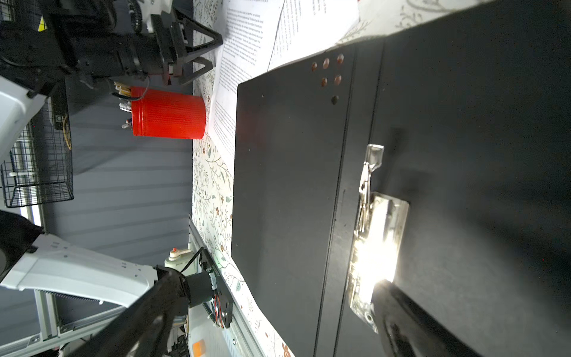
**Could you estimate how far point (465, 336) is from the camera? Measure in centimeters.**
11.0

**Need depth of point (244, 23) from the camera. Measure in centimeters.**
31.6

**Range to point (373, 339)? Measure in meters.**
0.154

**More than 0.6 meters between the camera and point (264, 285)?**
no

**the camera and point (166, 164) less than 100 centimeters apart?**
yes

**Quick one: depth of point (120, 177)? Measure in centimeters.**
59.5

